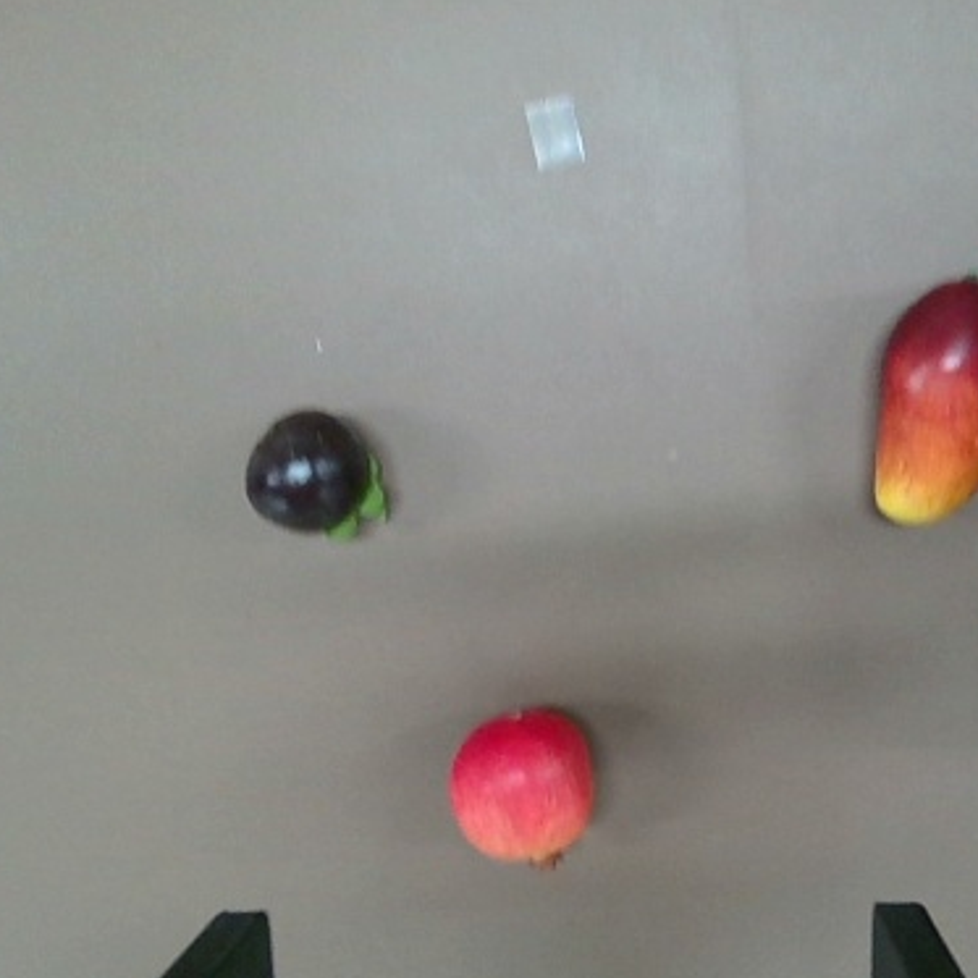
### If the next step is backing off from the dark purple fruit at 310,462, which way, left or right in the camera image, should the gripper head?
right

### To tow the dark purple fruit at 310,462 closer to the centre of the photo, which side of it should the rope be tied to, right or left?
right

